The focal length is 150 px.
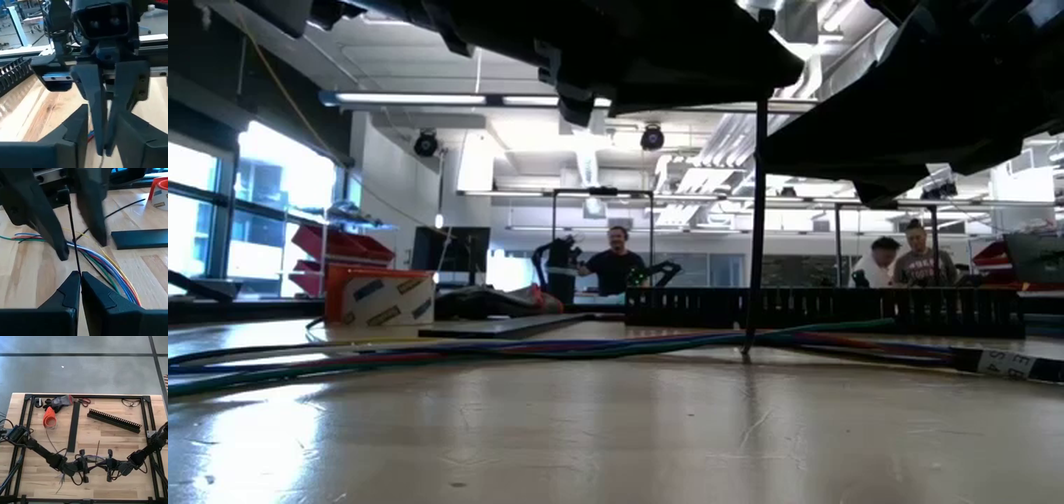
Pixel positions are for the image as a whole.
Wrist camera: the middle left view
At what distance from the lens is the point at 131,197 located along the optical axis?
0.50 m

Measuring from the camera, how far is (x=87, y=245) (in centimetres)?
29.9

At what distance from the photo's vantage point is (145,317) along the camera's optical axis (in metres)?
0.04

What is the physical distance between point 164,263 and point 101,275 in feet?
0.36

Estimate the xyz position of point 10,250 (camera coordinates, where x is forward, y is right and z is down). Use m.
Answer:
(0.282, -0.144, -0.003)

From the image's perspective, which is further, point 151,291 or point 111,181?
point 151,291

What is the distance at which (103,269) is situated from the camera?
24.9cm

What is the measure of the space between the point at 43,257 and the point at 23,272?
47mm

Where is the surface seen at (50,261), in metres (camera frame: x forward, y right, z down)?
(0.260, -0.059, 0.016)

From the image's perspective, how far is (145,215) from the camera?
1.313 ft

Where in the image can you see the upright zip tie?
(73, 233)

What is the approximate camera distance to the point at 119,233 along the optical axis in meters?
0.32

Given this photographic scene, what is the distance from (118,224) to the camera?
1.195ft

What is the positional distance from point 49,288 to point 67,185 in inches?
5.58

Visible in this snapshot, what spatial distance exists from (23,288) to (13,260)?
0.235ft

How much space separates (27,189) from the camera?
92 mm

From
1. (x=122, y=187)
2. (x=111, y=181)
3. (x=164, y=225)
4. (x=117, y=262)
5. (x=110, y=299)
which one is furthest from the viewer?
(x=122, y=187)

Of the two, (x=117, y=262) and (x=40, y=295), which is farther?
(x=117, y=262)
